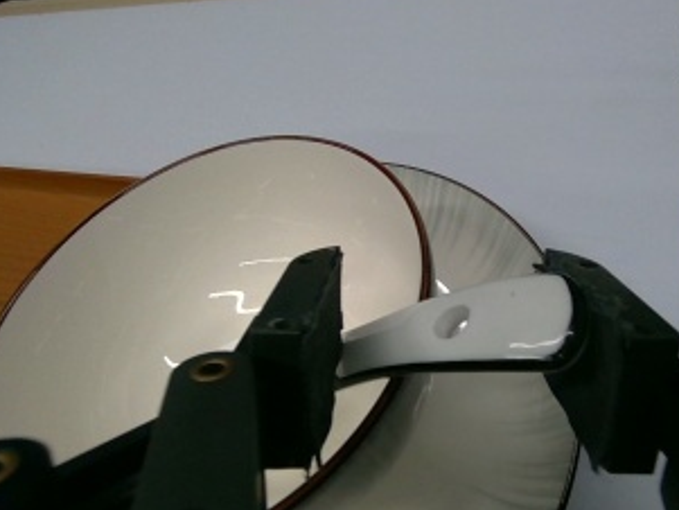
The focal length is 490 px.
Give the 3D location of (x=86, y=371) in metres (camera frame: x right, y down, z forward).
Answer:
(-0.069, 0.032, 0.144)

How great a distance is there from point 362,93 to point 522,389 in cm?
20.6

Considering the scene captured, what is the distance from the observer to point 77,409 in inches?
5.43

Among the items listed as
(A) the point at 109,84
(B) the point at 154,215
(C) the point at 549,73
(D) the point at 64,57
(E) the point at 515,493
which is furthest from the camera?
(D) the point at 64,57

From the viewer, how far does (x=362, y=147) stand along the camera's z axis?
255mm

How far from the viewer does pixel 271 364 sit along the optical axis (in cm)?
7.2

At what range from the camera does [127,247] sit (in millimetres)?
157

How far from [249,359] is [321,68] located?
284mm

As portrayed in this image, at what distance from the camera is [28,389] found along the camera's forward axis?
0.13 metres

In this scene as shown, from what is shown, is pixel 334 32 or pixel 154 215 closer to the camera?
pixel 154 215

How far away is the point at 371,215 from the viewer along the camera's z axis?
0.14m

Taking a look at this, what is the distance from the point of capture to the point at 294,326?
0.07 meters

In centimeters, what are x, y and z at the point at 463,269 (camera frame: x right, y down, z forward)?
(4.4, 0.5, 17.1)

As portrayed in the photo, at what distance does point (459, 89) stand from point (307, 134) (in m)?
0.09

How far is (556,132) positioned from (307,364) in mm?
202

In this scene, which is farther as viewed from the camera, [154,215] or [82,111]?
[82,111]

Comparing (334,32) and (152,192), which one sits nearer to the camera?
(152,192)

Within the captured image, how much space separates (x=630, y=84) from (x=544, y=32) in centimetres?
7.0

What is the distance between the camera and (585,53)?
0.842 feet

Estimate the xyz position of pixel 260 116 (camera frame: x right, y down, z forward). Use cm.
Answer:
(-4.7, -8.4, 30.2)

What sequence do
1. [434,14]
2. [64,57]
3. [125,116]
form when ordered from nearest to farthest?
1. [434,14]
2. [125,116]
3. [64,57]

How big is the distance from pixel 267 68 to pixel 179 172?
0.20 m

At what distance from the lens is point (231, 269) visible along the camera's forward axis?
6.52 inches
